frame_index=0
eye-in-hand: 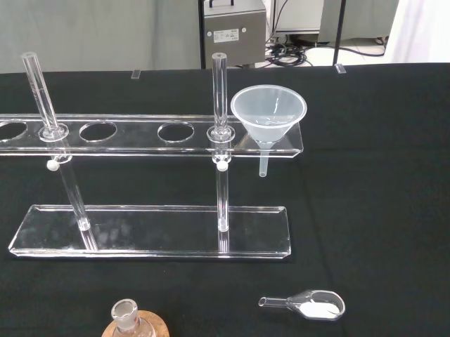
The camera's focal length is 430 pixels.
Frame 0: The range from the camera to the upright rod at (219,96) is 49.8 centimeters.
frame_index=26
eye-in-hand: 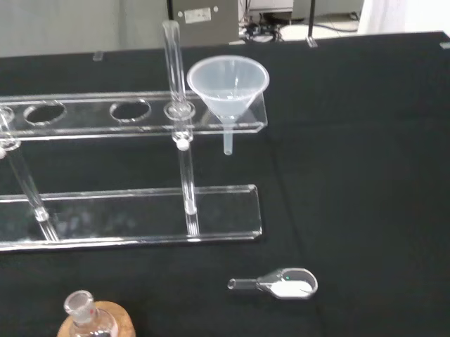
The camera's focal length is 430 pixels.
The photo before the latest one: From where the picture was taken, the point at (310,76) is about 103.3 centimeters away.
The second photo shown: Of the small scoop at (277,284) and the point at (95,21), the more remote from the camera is the point at (95,21).
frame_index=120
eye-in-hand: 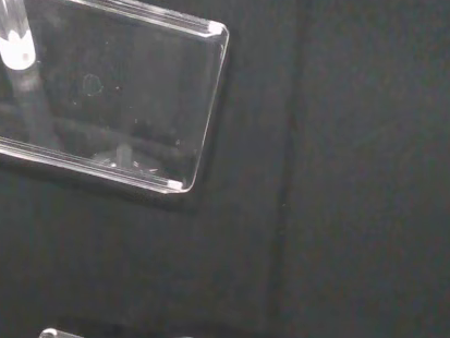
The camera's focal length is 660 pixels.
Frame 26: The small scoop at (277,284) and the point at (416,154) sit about 36.0 centimeters from each other.
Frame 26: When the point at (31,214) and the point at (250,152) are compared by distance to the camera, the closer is the point at (31,214).
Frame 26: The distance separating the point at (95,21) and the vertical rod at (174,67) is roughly 129.2 centimeters.
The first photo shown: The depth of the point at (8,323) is 53.8 centimeters.
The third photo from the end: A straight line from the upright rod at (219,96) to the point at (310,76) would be 59.1 centimeters long.
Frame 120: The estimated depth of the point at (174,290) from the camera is 31.1 centimeters.
